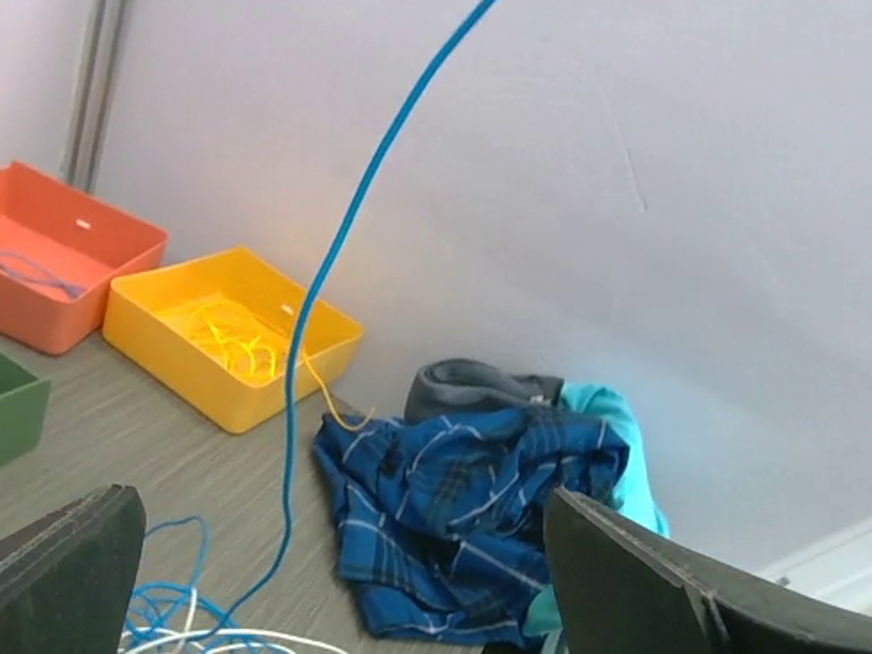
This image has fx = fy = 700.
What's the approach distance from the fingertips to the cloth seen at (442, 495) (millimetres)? 237 millimetres
